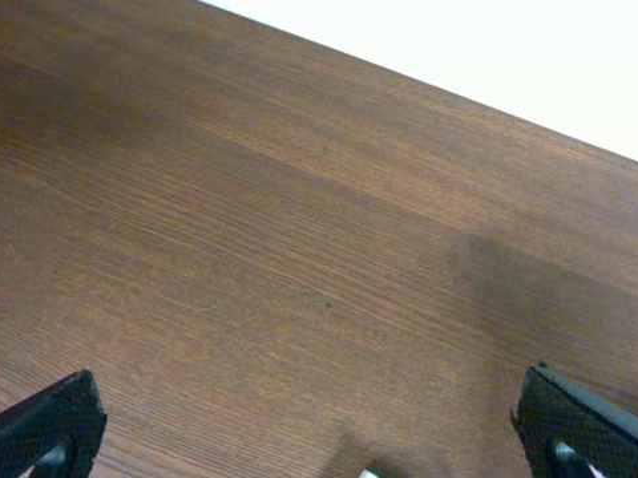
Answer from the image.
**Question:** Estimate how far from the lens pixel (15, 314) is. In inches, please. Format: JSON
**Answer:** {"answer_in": 12}

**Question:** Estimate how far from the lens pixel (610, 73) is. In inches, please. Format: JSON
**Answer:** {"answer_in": 15}

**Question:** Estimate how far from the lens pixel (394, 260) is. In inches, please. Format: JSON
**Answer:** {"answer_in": 15}

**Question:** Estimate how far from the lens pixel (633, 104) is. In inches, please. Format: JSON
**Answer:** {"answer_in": 16}

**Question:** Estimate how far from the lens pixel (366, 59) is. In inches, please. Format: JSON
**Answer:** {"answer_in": 18}

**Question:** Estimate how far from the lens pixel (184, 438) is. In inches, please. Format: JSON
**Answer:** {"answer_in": 12}

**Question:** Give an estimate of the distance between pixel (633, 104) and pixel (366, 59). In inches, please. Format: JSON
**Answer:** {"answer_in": 10}

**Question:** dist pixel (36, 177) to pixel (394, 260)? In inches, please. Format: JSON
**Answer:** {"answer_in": 12}

